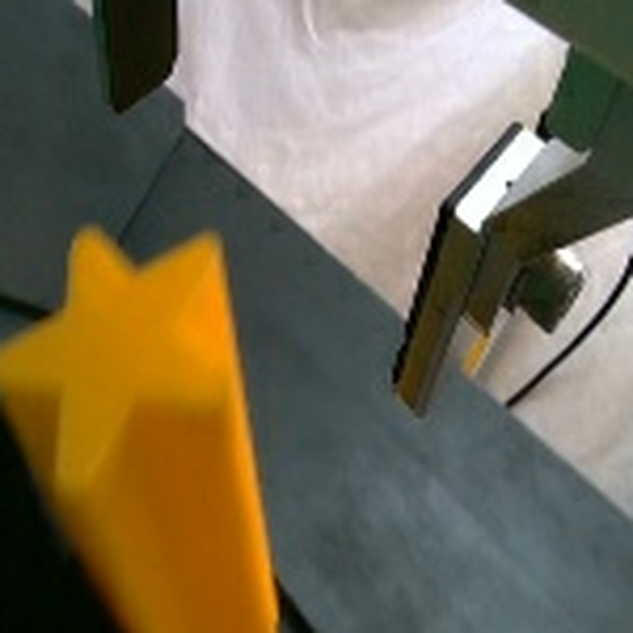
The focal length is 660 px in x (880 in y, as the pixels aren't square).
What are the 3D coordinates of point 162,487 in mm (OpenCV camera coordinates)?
(-32, 27, 135)

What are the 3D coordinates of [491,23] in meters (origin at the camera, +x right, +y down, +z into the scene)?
(0.165, -0.210, 0.663)

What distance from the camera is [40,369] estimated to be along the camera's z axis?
0.13m

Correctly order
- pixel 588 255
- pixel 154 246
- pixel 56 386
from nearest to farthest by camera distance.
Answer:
pixel 56 386, pixel 154 246, pixel 588 255

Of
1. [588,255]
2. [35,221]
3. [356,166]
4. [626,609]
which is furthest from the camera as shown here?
[356,166]

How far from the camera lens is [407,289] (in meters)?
0.63

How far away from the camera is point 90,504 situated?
4.71 inches

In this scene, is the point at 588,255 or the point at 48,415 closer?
the point at 48,415

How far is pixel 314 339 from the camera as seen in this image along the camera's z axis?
0.51 meters

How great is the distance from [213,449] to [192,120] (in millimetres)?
697

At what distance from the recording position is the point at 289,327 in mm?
510

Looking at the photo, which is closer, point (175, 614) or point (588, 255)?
point (175, 614)

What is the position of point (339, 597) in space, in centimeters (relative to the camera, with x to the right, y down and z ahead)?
(1.3, 12.4, 39.0)

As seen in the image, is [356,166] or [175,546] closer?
[175,546]

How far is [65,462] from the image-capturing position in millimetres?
120

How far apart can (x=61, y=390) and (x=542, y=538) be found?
1.212 ft

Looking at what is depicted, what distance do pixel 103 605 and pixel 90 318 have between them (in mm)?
63

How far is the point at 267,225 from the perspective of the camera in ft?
1.88

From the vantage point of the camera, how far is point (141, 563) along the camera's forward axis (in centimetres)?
14.0

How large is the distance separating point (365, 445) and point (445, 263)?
344 mm

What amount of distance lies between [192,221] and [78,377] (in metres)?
0.45

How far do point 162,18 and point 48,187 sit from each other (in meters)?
0.37

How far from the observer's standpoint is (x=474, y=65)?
0.65 m
